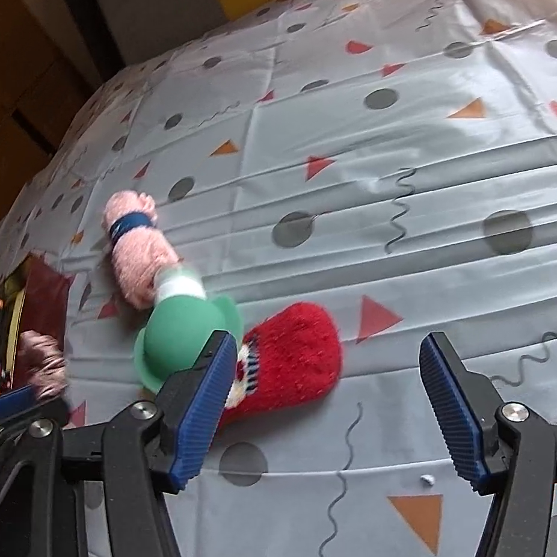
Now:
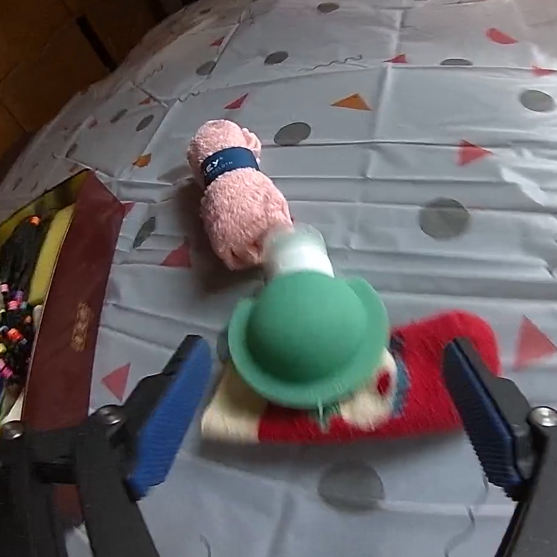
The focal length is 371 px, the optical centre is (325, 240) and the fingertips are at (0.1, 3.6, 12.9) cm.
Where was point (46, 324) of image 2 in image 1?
[16, 384]
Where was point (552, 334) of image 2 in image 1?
[393, 305]
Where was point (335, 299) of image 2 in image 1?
[197, 315]
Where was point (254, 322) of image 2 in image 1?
[147, 345]
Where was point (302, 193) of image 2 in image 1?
[188, 237]
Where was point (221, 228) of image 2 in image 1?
[123, 279]
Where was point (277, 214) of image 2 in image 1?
[160, 258]
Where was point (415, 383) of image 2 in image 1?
[264, 368]
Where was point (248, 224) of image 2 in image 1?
[141, 271]
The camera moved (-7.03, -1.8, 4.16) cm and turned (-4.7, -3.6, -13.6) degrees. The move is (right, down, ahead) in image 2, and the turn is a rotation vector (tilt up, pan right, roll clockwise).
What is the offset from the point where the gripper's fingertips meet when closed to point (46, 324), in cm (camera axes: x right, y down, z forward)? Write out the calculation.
Match in image 1: (16, 384)
Lens distortion: too large to triangulate
Estimated depth ≈ 17.7 cm
Right of the camera ≈ -17.3 cm
Down from the camera ≈ 5.2 cm
From the fingertips = (right, down, depth) - fingertips = (-17.3, 5.2, 17.7) - (0.1, 3.6, 12.9) = (-17.4, 1.6, 4.8) cm
Between the fingers? no
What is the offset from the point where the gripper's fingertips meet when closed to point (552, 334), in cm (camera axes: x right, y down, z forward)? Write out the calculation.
Match in image 1: (393, 305)
Lens distortion: too large to triangulate
Estimated depth ≈ 15.3 cm
Right of the camera ≈ 11.1 cm
Down from the camera ≈ 4.6 cm
From the fingertips = (right, down, depth) - fingertips = (11.1, 4.6, 15.3) - (0.1, 3.6, 12.9) = (11.0, 1.0, 2.4) cm
Between the fingers? no
